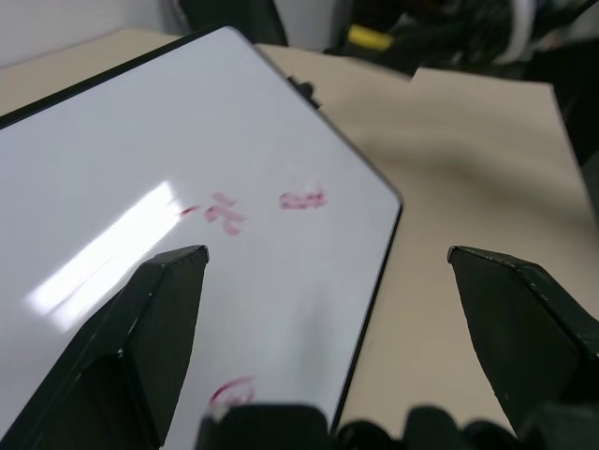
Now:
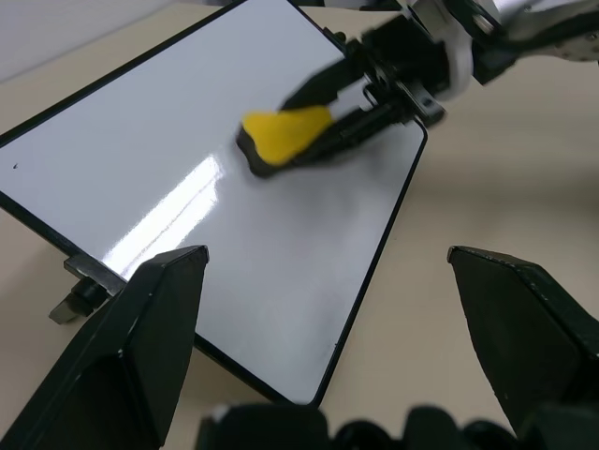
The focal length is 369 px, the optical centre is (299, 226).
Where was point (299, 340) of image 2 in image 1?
out of view
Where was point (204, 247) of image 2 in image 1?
on the gripper
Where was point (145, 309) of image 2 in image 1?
on the gripper
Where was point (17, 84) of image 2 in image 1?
out of view
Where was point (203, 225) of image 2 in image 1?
hidden
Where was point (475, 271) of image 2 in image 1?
on the gripper
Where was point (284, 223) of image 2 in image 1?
[245, 332]
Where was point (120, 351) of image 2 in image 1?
on the gripper
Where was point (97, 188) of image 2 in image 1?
out of view
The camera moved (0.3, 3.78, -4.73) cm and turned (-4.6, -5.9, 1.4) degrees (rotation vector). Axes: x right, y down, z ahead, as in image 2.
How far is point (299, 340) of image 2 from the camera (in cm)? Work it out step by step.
In image 1: out of view, so can't triangulate
Depth by eye ≈ 19.9 cm
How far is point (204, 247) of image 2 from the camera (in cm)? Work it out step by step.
In image 1: it moves with the camera, so can't triangulate
Depth by eye ≈ 10.7 cm
